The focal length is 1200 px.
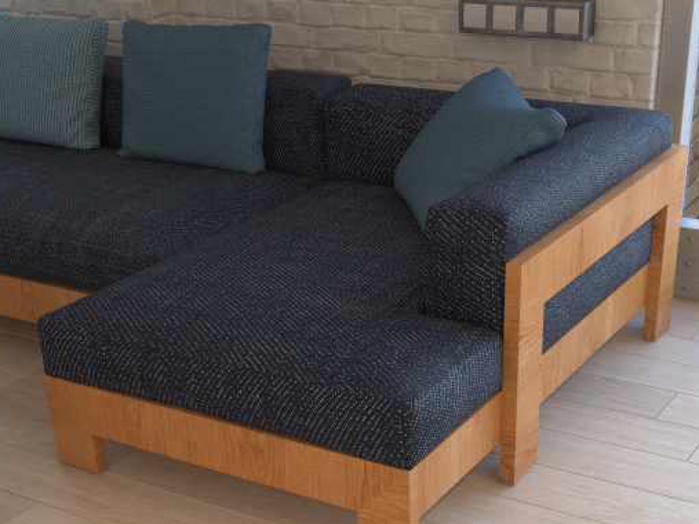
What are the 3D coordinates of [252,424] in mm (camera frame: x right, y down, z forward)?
(-205, 340, 2531)

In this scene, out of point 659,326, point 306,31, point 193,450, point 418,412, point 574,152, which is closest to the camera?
point 418,412

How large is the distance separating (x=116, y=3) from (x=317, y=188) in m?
1.23

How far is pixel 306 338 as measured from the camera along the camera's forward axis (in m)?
2.54

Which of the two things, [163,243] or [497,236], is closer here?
[497,236]

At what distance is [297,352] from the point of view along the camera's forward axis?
2.51m

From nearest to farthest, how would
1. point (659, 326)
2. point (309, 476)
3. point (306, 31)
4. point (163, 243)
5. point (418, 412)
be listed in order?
point (418, 412) < point (309, 476) < point (163, 243) < point (659, 326) < point (306, 31)

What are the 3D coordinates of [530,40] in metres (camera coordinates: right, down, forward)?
(0.54, -0.64, 3.78)

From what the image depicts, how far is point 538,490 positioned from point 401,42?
70.3 inches

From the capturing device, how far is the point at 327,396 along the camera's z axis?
2.39 m

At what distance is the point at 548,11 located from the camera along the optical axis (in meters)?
3.64

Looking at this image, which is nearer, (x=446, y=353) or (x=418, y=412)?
(x=418, y=412)

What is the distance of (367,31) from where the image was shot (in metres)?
4.07

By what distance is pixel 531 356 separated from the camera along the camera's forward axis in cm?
269

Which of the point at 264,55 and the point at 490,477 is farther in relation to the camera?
the point at 264,55

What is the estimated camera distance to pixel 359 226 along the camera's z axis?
3.19 metres

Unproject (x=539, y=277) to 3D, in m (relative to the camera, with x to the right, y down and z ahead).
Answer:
(0.41, 0.04, 2.65)

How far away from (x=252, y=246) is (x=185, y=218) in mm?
357

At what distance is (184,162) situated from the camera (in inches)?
150

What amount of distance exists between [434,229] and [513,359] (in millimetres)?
327

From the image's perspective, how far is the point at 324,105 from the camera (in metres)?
3.71

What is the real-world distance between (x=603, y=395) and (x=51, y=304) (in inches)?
61.1

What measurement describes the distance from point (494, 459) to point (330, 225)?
773mm
